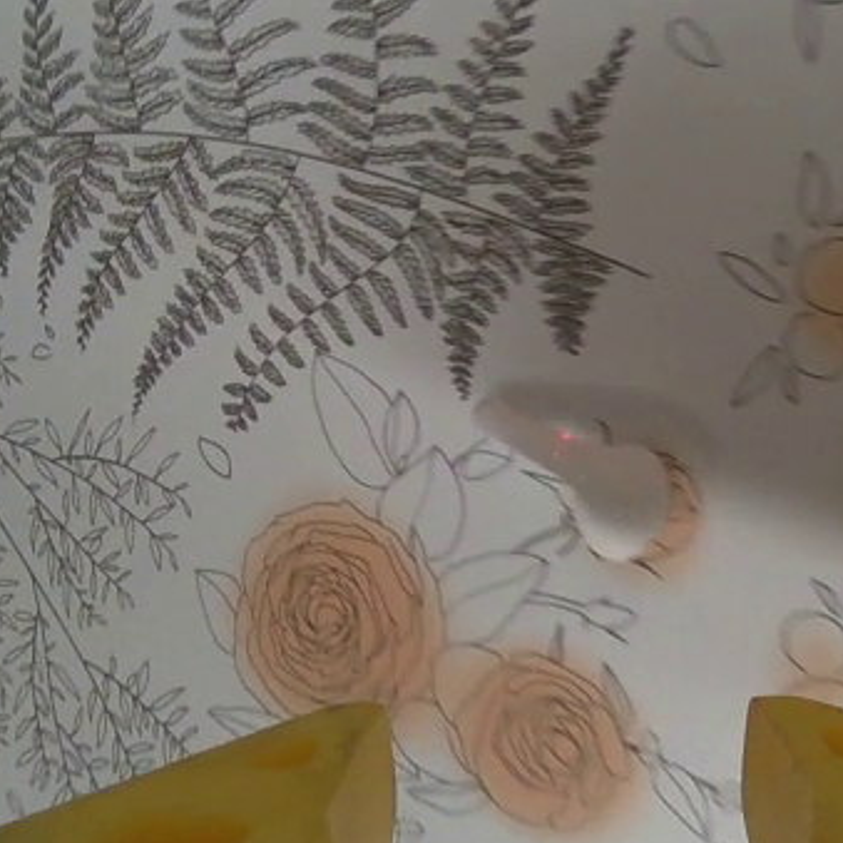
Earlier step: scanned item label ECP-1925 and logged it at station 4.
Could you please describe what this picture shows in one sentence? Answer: A small, pale, rounded object with a tiny red light lies on a white surface printed with ferns and peach-coloured flowers, with two yellow gripper fingers at the bottom edge.
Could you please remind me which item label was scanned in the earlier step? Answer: ECP-1925
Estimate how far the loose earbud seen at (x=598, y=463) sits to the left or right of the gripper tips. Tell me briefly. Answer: Maybe 0.5 cm right.
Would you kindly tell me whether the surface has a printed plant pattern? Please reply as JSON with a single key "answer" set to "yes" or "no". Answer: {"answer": "yes"}
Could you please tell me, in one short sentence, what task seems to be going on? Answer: The gripper seems to be approaching a small object on a patterned surface, perhaps to pick it up.
